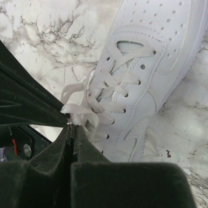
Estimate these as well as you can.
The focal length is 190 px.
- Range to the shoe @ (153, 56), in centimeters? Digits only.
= 15.6
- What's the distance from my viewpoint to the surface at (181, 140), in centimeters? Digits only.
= 22.3
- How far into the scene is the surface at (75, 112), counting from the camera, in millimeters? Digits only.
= 143
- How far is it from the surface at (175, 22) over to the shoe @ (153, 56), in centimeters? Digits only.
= 3.2
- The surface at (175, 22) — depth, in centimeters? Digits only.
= 15.6
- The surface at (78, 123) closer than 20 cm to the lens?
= yes
